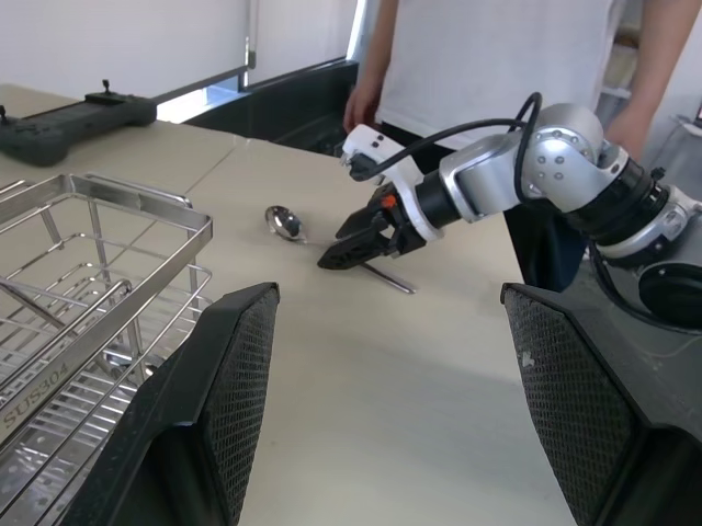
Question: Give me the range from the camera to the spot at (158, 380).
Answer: 0.065 meters

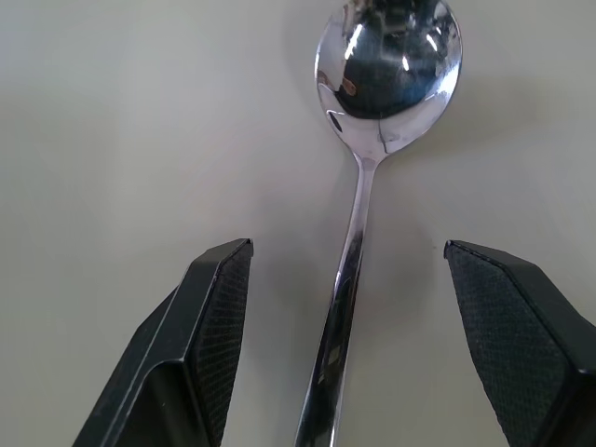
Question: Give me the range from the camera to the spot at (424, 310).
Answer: 0.100 meters

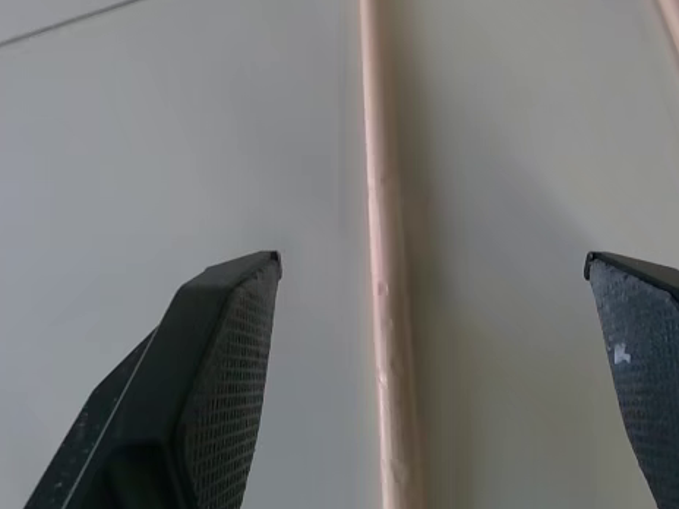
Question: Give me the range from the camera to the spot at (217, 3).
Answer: 0.165 meters

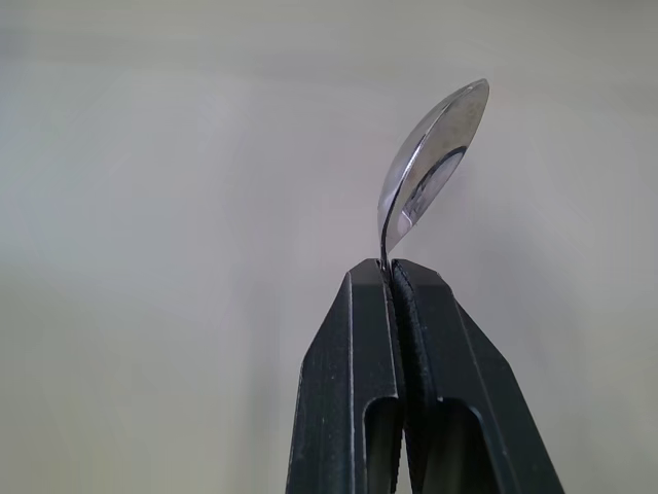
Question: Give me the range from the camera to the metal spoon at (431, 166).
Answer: 0.099 meters

